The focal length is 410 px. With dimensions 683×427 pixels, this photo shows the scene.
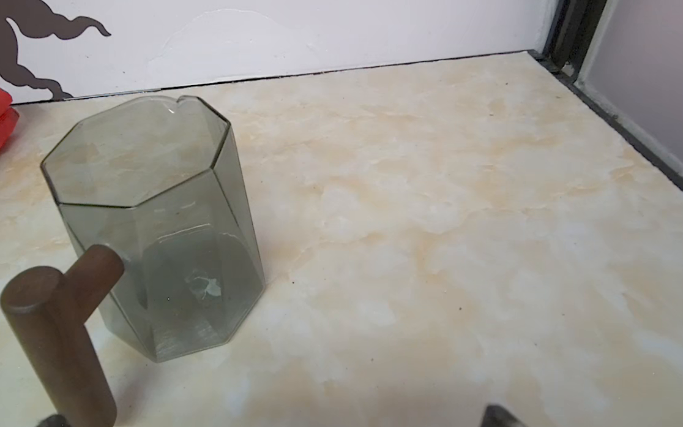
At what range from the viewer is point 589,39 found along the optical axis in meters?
0.457

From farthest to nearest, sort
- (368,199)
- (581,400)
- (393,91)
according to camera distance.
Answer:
(393,91), (368,199), (581,400)

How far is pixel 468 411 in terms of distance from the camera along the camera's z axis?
0.194 metres

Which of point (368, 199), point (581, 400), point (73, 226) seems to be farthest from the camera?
point (368, 199)

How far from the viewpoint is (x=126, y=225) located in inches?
5.98

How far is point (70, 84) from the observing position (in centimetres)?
42.4

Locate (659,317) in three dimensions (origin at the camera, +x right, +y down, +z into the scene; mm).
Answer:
(151, 46, 232)

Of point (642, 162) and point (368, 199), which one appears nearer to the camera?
point (368, 199)

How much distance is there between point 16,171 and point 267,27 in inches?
10.94

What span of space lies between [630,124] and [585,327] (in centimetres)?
27.8

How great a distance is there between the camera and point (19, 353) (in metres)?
0.198

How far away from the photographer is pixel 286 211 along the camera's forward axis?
280 mm

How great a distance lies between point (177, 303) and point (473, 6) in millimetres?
425

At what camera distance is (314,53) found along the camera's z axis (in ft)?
1.488

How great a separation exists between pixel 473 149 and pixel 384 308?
0.512ft

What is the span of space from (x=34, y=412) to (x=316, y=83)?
1.095ft

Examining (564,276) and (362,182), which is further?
(362,182)

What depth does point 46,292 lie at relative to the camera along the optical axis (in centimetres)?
11.7

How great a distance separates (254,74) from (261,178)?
0.650 feet

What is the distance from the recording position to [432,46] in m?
0.472

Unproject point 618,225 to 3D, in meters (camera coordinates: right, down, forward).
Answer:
(0.159, 0.005, 0.275)

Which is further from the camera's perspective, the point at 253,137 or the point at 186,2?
the point at 186,2

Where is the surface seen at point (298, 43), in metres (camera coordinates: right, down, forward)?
(-0.050, -0.177, 0.446)
